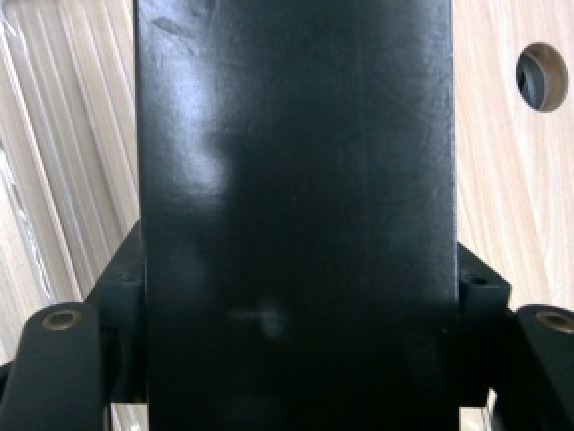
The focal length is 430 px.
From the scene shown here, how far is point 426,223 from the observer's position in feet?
0.23

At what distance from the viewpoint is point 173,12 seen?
6.6 cm

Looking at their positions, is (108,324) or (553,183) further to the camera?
(553,183)

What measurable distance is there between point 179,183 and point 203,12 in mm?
27

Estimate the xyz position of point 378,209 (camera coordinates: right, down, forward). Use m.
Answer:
(0.014, -0.001, 0.070)

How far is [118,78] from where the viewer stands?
0.688ft

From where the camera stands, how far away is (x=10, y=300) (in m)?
0.19

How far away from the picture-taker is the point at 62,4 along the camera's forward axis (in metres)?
0.20

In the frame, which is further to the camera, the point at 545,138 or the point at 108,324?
the point at 545,138

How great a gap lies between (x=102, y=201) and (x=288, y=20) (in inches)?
6.58

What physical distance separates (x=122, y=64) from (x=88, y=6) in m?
0.03

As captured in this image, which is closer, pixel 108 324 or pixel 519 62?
pixel 108 324

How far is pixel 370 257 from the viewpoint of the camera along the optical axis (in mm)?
70

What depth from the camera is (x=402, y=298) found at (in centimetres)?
7.0

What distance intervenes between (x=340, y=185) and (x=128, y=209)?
16.7 cm

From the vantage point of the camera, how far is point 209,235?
68 millimetres

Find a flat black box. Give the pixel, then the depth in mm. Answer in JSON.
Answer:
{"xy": [296, 205], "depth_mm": 69}

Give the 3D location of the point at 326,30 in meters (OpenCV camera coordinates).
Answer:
(0.006, -0.029, 0.069)
